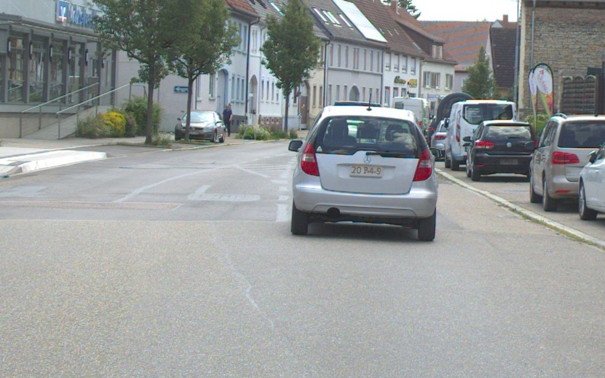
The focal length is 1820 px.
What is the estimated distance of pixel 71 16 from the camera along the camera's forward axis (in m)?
75.5

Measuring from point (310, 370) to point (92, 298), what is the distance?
3936 millimetres

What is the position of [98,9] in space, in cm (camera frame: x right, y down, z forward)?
(-893, -782, 7978)

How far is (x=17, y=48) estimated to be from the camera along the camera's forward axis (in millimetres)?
68162

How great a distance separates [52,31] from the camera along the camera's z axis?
72579mm

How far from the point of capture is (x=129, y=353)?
11.3 metres

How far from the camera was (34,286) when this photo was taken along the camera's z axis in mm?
15402

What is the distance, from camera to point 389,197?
21.0m

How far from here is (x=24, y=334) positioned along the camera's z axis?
12.2 metres

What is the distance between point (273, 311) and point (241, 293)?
4.62ft

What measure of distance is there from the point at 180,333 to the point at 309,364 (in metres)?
1.57

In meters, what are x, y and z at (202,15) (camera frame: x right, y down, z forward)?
(-3.83, -6.61, 69.38)

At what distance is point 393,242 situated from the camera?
2146 centimetres

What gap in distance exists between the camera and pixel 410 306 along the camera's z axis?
14.4m

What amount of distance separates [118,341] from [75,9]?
2555 inches

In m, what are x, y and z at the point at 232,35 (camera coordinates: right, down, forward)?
(-3.00, -6.51, 77.27)
